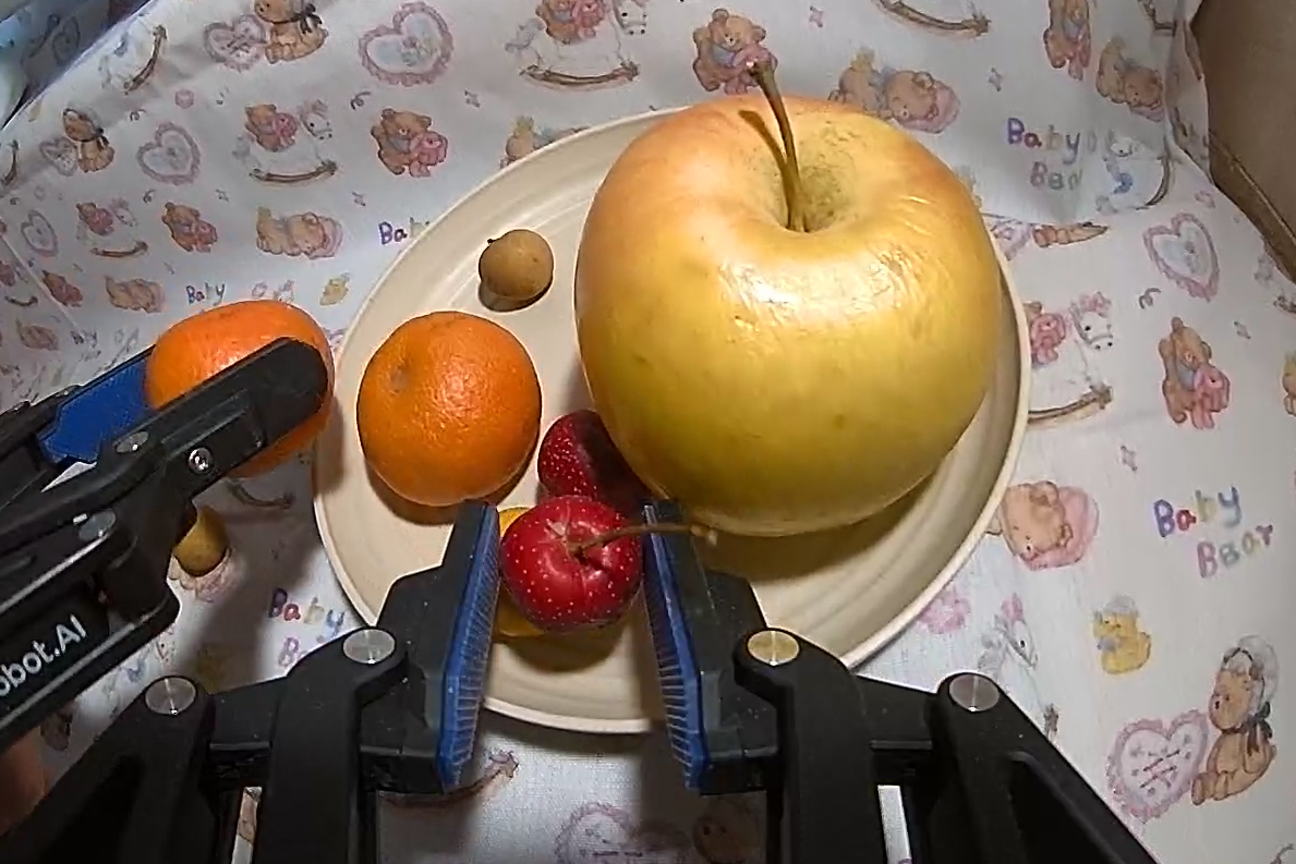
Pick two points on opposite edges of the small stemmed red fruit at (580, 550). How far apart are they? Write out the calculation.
True span: about 2.5 cm
Edge pixels: (528, 619), (614, 508)
Apparent span = sqrt((614 - 528)^2 + (619 - 508)^2) = 140 px
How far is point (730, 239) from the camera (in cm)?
10.6
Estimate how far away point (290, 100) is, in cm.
24.2
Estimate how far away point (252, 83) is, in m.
0.236
